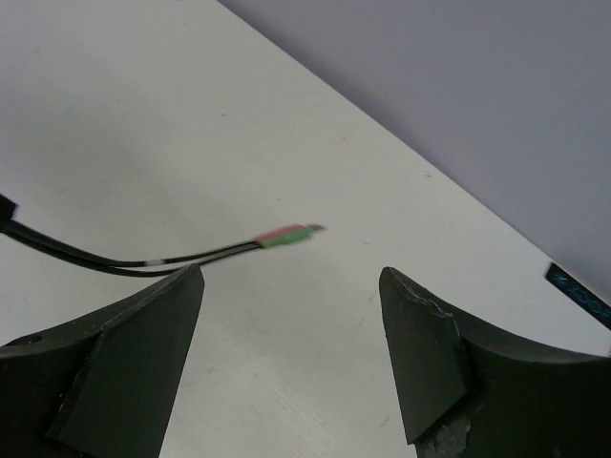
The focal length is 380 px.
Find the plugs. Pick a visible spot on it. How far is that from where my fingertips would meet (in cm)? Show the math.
Where the fingertips would meet: pixel (289, 276), depth ≈ 14.9 cm
Plugs: pixel (286, 235), depth ≈ 45.4 cm
Ahead = object depth − fingertip depth = 45.4 − 14.9 = 30.5 cm
Right of the fingertips ≈ -1.7 cm
Down from the fingertips ≈ -1.6 cm
Distance = √(ahead² + right² + down²) = √(30.5² + (-1.7)² + (-1.6)²) = 30.6 cm
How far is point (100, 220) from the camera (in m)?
0.422
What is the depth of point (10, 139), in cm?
44.7
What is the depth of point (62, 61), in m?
0.511
